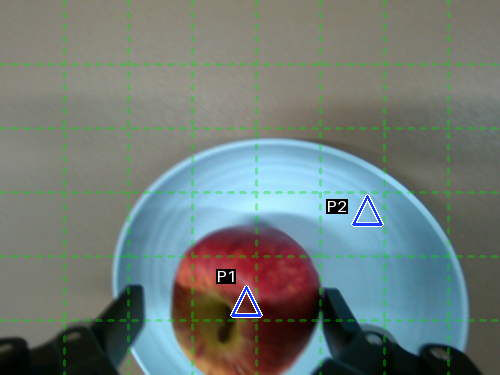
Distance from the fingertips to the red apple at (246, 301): 4 centimeters.
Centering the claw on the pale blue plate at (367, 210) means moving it 7 centimeters to the right and 5 centimeters up.
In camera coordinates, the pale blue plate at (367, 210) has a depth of 16 centimeters.
